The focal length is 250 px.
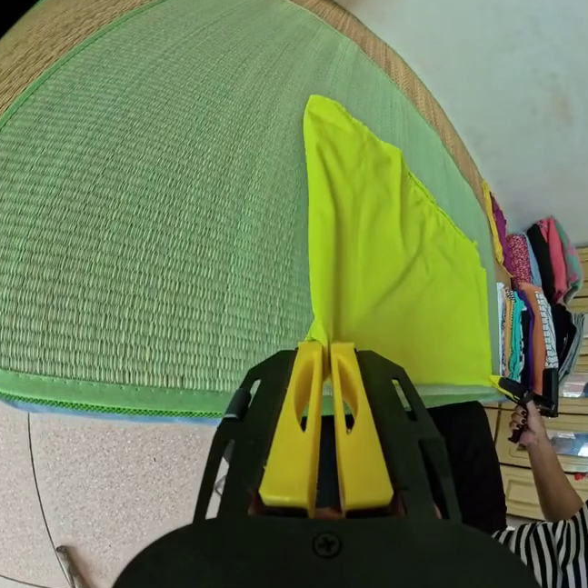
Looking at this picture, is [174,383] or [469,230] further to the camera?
[469,230]

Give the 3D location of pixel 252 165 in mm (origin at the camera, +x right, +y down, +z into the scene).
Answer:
(-45, -132, 250)

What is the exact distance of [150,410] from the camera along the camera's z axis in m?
0.151

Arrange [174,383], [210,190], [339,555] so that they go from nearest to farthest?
[339,555] → [174,383] → [210,190]

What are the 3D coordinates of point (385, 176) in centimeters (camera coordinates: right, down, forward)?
(13.3, -18.6, 36.2)

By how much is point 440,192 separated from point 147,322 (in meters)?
0.693

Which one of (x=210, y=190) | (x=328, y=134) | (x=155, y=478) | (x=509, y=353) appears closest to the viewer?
(x=210, y=190)

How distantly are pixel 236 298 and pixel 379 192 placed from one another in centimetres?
26.6

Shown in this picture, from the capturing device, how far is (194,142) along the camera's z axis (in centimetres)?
21.6

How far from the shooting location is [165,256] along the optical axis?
184 mm

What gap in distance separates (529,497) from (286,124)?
2.394 m

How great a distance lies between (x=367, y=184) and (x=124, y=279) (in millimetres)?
313

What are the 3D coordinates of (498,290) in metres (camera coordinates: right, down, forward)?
(0.858, -0.061, 0.869)

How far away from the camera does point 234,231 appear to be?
0.733 ft

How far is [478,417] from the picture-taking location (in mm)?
497

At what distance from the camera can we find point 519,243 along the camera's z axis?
116.5 cm

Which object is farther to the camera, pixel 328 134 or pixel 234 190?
pixel 328 134

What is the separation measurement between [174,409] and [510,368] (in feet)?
3.610

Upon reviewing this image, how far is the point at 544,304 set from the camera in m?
0.718

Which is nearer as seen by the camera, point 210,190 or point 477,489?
point 210,190

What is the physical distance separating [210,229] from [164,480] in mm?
791

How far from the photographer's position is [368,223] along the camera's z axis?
332mm

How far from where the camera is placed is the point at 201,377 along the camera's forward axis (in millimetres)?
176
